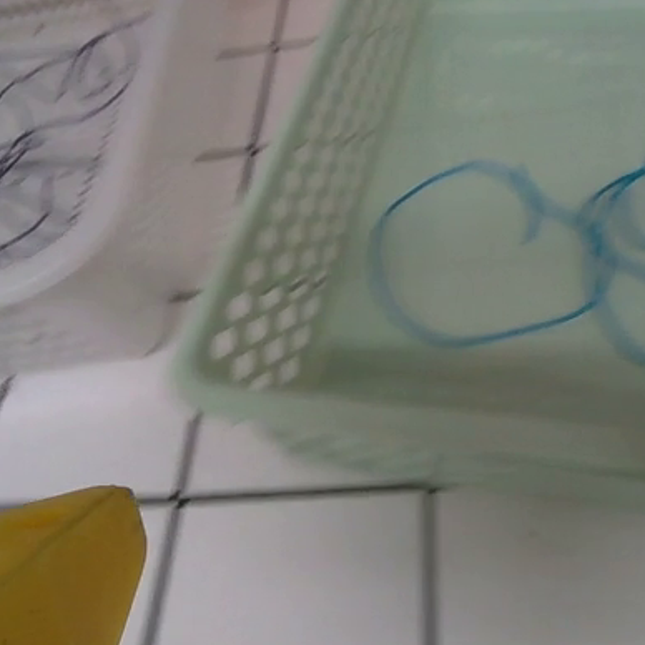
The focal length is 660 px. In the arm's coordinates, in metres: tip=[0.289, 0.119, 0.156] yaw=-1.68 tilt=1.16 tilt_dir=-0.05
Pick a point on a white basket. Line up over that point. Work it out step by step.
White basket: pixel (59, 321)
Spot straight below the gripper: below the image
Offset right in the image ≈ -0.151 m
Offset up in the image ≈ 0.110 m
Image right, in the arm's axes = (cos(yaw), sin(yaw)) = (cos(-1.68), sin(-1.68)) = (-0.109, -0.994)
Image up, in the arm's axes = (-sin(yaw), cos(yaw)) = (0.994, -0.109)
Move = offset right · image right + offset up · image up = -0.151 · (-0.109, -0.994) + 0.110 · (0.994, -0.109) = (0.126, 0.138) m
Target = tip + move = (0.289, 0.119) + (0.126, 0.138) = (0.415, 0.257) m
Distance to move = √(0.126² + 0.138²) = 0.187 m
Lined up to begin with (within 0.02 m)? 0.187 ≥ 0.02, so no
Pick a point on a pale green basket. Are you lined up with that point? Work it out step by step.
Pale green basket: pixel (308, 288)
Spot straight below the gripper: below the image
Offset right in the image ≈ -0.067 m
Offset up in the image ≈ 0.138 m
Image right, in the arm's axes = (cos(yaw), sin(yaw)) = (cos(-1.68), sin(-1.68)) = (-0.109, -0.994)
Image up, in the arm's axes = (-sin(yaw), cos(yaw)) = (0.994, -0.109)
Move = offset right · image right + offset up · image up = -0.067 · (-0.109, -0.994) + 0.138 · (0.994, -0.109) = (0.144, 0.052) m
Target = tip + move = (0.289, 0.119) + (0.144, 0.052) = (0.433, 0.171) m
Distance to move = √(0.144² + 0.052²) = 0.153 m
Lined up (within 0.02 m)? 0.153 ≥ 0.02, so no
